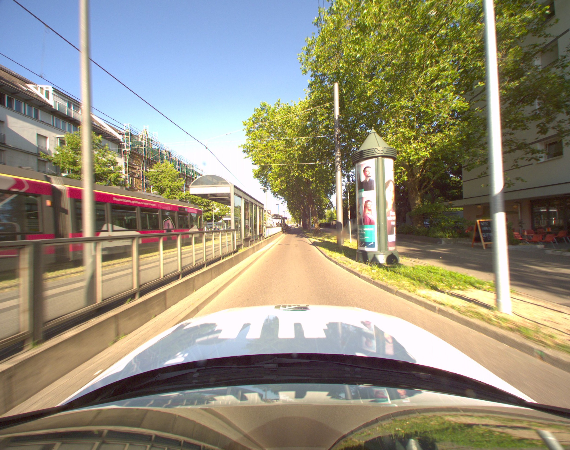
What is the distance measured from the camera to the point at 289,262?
916cm

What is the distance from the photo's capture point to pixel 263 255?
1120 centimetres

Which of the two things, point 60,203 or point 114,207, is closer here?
point 60,203

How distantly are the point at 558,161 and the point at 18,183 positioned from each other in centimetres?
2476

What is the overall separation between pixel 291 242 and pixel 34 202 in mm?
16156

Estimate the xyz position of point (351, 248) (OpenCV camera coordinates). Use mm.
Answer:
(3697, 1462, 12584)

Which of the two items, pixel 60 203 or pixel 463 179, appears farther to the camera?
pixel 463 179

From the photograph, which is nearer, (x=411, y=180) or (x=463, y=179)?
(x=411, y=180)

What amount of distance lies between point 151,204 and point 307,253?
9328 mm

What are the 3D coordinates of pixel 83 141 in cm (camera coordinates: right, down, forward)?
(-255, -100, 265)

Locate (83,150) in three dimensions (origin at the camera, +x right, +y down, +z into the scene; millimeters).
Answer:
(-2552, -903, 2651)

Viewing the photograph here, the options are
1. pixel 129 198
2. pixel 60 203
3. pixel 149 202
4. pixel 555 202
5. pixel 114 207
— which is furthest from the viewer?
pixel 555 202

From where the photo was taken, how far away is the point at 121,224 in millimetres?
10096

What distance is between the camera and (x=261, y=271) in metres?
7.40

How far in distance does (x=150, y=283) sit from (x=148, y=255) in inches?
358

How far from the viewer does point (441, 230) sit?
13119 millimetres

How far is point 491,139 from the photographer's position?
3.46 m

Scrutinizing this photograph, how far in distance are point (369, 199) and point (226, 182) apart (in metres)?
5.75

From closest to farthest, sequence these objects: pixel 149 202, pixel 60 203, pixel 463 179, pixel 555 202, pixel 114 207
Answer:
1. pixel 60 203
2. pixel 114 207
3. pixel 149 202
4. pixel 555 202
5. pixel 463 179

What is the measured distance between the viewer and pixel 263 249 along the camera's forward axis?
42.2 feet

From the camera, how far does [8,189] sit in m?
6.11

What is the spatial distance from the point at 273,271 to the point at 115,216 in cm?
798

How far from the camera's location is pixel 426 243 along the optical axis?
42.5 ft
